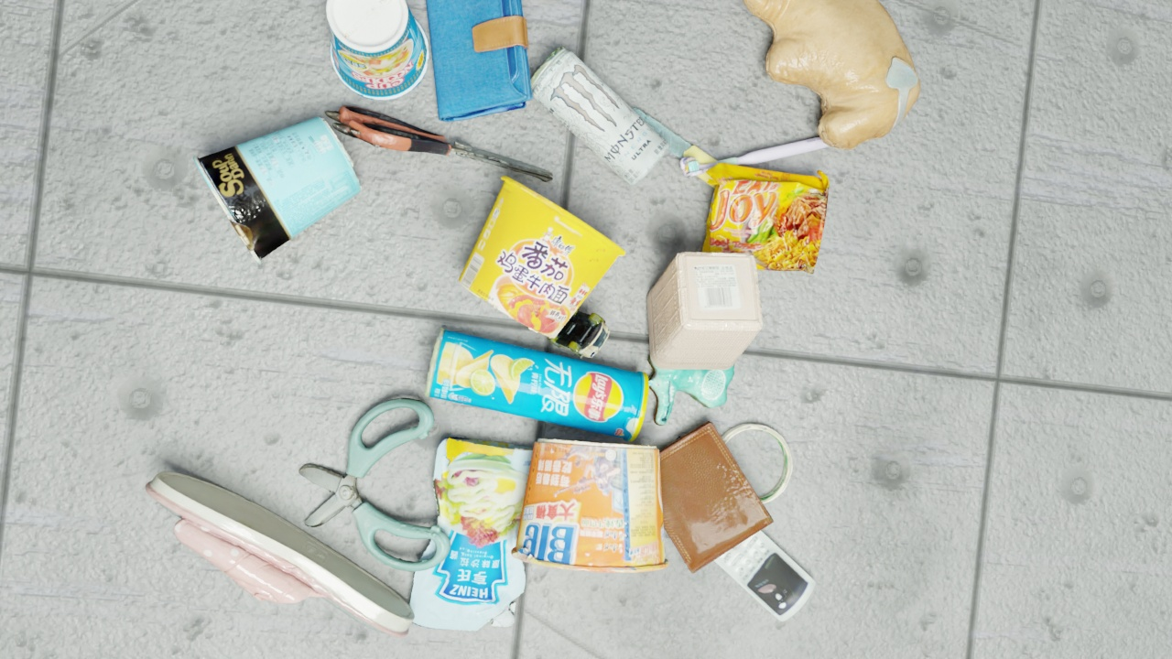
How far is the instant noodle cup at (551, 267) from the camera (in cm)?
80.0
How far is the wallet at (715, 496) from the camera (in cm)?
85.5
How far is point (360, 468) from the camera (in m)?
0.81
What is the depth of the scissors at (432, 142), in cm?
81.1
